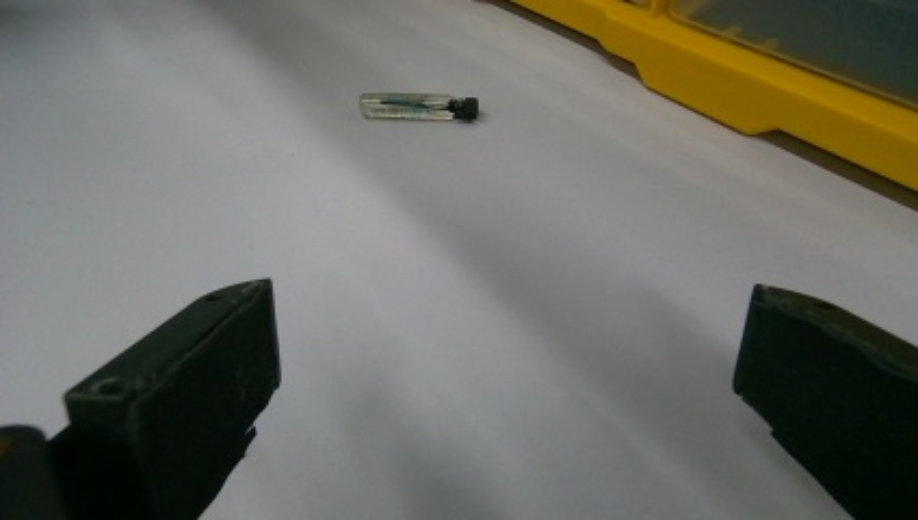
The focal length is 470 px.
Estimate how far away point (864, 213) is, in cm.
15.8
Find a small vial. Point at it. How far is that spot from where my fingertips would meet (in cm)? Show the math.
Where the fingertips would meet: at (495, 287), depth ≈ 11.2 cm
Small vial: at (425, 107), depth ≈ 20.4 cm
Ahead = object depth - fingertip depth = 20.4 - 11.2 = 9.2 cm
Right of the fingertips ≈ -2.3 cm
Down from the fingertips ≈ -7.3 cm
Distance = √(ahead² + right² + down²) = √(9.2² + (-2.3)² + (-7.3)²) = 12.0 cm
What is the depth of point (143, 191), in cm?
19.6
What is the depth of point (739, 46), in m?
0.182
